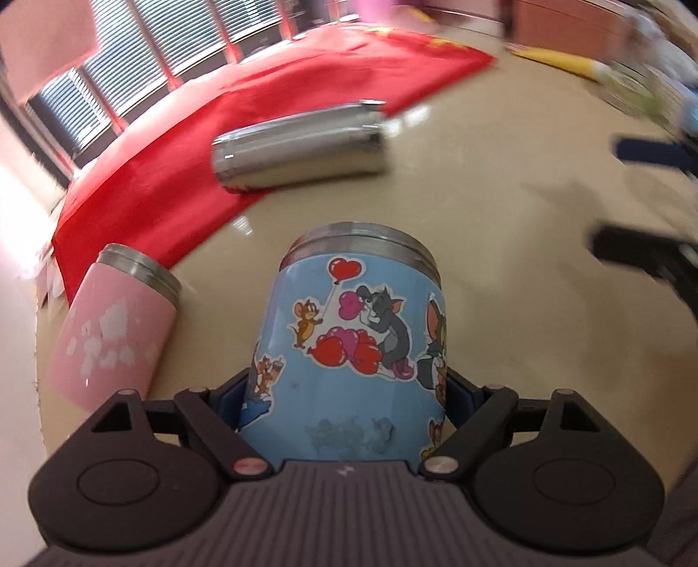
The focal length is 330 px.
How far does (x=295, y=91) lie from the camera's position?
0.365 metres

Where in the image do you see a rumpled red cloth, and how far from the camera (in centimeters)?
(183, 143), 33.1 centimeters

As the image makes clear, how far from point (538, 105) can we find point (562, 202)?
0.543 ft

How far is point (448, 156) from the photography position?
0.879 feet

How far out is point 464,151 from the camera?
0.269 m

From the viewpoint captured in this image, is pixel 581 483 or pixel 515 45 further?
pixel 515 45

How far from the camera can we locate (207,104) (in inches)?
13.81

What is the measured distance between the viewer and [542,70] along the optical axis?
0.334m

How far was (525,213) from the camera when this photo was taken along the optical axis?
0.223 m

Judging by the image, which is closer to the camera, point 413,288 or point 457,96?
point 413,288

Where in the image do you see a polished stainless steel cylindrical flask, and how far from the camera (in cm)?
[300, 145], 24.2 cm

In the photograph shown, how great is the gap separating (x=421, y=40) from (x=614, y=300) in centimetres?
46.7

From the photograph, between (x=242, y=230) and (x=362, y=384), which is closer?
(x=362, y=384)

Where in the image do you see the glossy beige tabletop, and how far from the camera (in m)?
[480, 196], 0.239 m

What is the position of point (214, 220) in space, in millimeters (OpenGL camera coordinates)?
(-126, 65, -282)

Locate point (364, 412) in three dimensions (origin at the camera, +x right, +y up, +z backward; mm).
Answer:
(5, -35, -90)

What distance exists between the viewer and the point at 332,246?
0.118 metres

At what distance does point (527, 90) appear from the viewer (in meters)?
0.309

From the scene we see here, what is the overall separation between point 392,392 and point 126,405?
82 mm

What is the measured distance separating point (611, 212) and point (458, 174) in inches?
5.67
